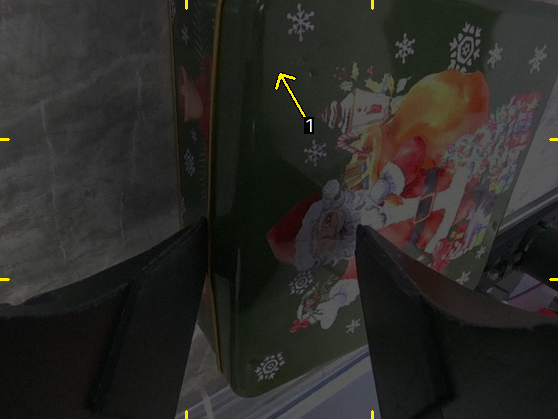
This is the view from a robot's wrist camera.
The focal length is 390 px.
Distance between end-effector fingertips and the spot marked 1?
6.6 cm

